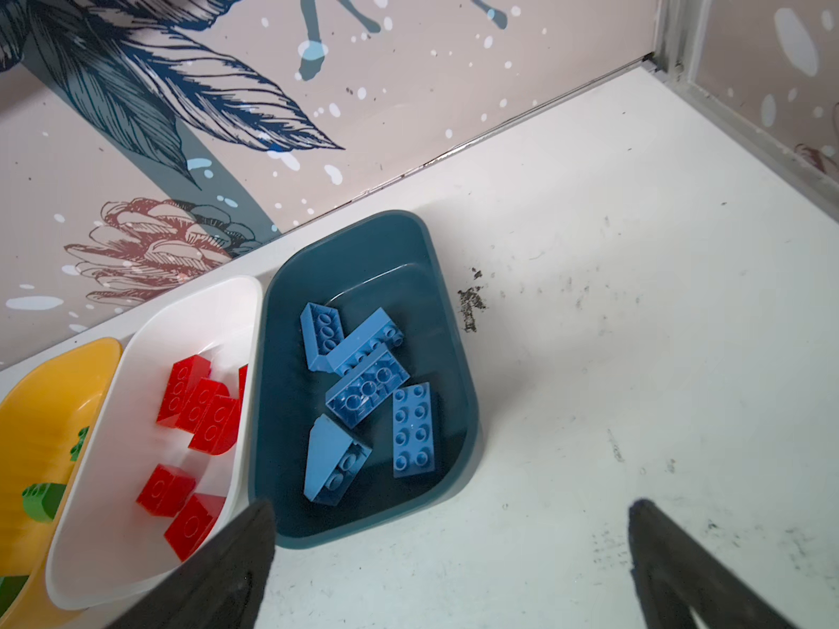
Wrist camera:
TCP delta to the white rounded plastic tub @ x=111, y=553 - Left 0.273m, down 0.205m and forward 0.116m
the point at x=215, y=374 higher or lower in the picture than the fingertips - Higher
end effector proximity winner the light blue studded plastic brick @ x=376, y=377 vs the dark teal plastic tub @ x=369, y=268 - The light blue studded plastic brick
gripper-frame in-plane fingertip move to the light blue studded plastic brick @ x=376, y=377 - Left 0.059m and down 0.090m
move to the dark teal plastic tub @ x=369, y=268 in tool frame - Left 0.081m, down 0.043m and forward 0.294m
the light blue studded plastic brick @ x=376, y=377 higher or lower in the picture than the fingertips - Higher
